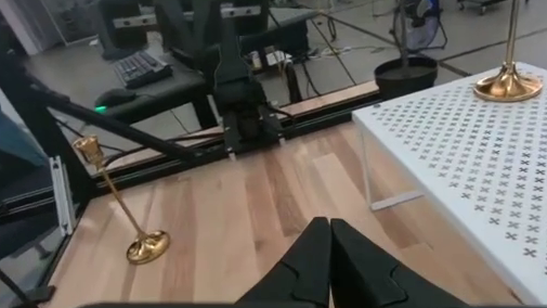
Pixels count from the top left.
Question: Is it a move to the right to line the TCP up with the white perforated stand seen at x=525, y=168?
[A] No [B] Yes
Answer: B

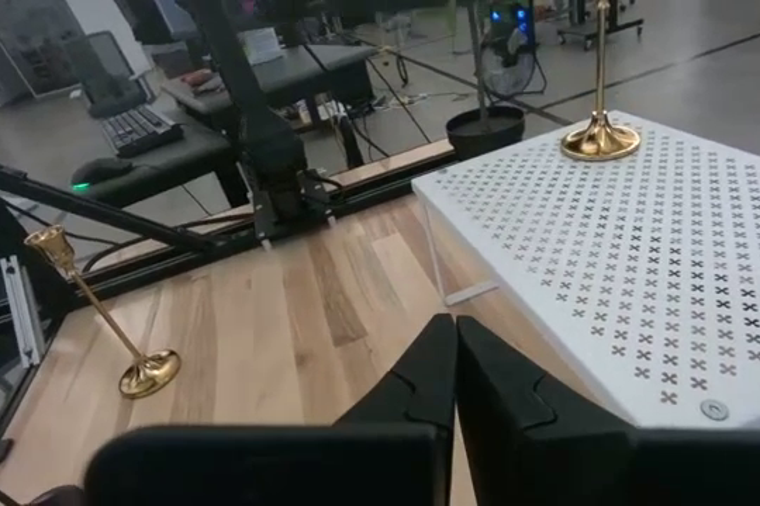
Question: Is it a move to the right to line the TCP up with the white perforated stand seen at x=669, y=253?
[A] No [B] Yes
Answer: B

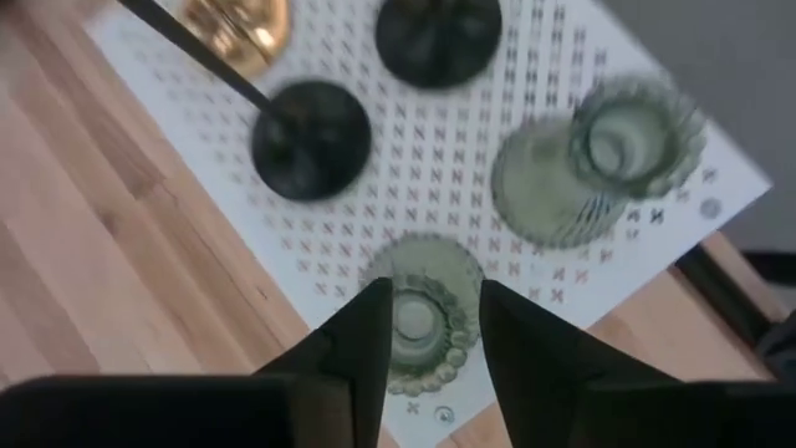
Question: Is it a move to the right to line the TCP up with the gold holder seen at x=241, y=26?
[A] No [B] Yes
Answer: A

